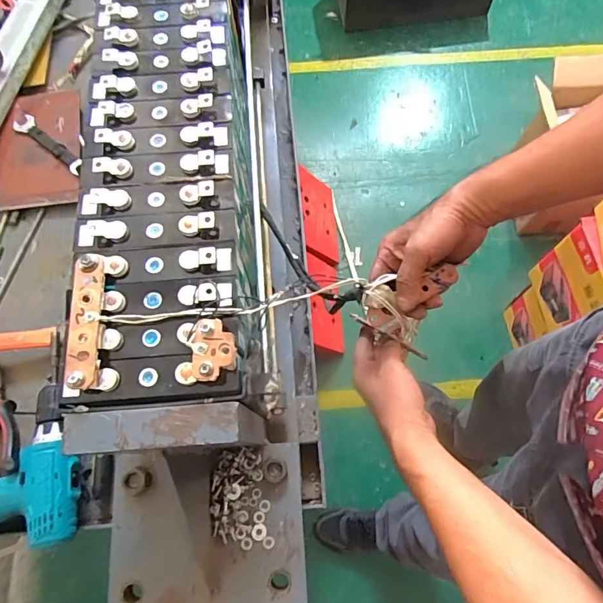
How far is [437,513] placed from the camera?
14.42 inches

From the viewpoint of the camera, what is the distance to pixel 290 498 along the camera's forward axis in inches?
19.05

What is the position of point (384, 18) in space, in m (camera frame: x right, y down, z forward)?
(0.310, -1.051, 1.686)

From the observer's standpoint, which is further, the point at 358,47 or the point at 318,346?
the point at 358,47

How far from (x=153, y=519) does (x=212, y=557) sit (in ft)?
0.251

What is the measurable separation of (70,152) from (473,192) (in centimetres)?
62.9

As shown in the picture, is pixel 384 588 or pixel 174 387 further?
pixel 384 588

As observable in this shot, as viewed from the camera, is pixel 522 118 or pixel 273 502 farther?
pixel 522 118

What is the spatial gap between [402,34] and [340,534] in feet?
5.776

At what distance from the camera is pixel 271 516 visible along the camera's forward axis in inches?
18.82

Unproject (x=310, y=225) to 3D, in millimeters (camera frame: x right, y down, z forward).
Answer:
(27, -228, 1371)

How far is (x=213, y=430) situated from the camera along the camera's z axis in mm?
328

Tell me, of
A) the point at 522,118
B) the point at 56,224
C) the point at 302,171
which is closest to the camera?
the point at 56,224

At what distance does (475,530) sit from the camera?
33.8 centimetres

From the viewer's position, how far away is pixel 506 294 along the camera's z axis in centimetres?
146.4

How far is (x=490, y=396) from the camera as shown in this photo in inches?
33.77

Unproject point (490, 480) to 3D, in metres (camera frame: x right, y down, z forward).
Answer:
(0.280, 0.266, 0.662)

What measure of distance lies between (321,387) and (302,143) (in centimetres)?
84.2

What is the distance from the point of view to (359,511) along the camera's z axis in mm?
1127

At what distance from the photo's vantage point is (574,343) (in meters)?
0.571

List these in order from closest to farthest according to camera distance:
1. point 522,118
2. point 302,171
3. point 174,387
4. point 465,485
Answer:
point 174,387 < point 465,485 < point 302,171 < point 522,118

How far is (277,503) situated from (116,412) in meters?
0.227

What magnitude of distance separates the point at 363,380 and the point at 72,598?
1.208m
